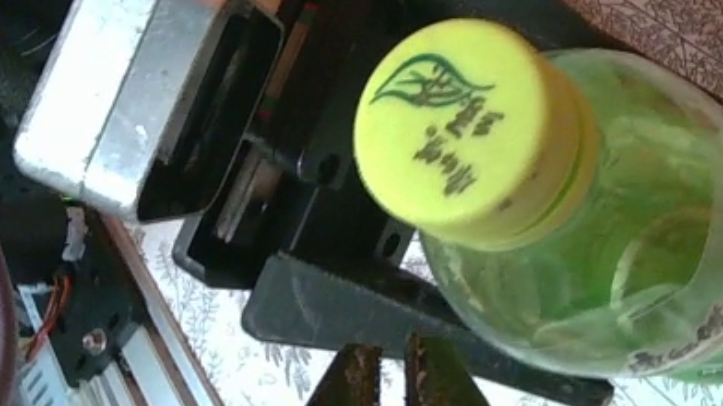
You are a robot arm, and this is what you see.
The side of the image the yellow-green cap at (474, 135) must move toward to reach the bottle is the right.
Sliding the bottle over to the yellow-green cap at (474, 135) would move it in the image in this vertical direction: up.
